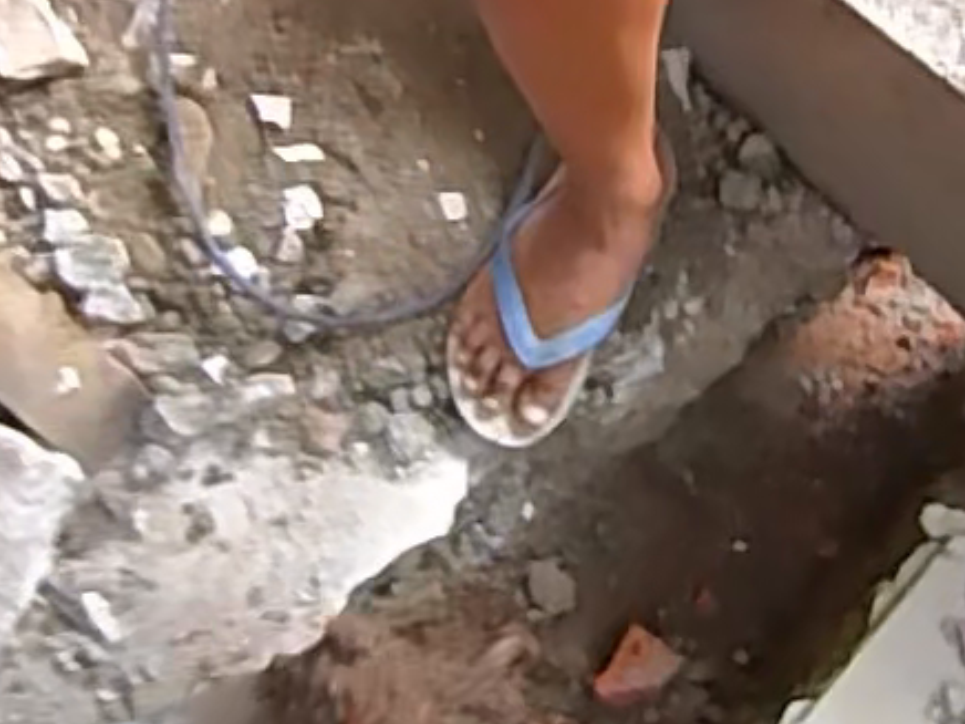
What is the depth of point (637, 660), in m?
1.048
